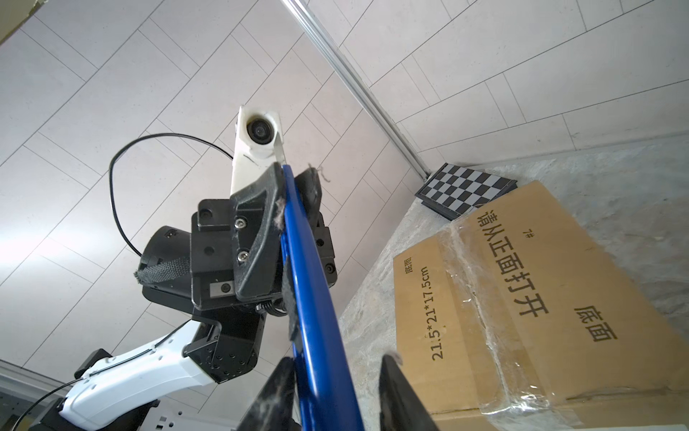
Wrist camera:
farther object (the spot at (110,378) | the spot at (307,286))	The spot at (110,378)
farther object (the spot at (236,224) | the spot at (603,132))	The spot at (603,132)
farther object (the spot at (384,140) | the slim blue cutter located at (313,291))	The spot at (384,140)
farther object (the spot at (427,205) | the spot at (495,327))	The spot at (427,205)
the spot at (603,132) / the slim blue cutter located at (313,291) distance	25.9 inches
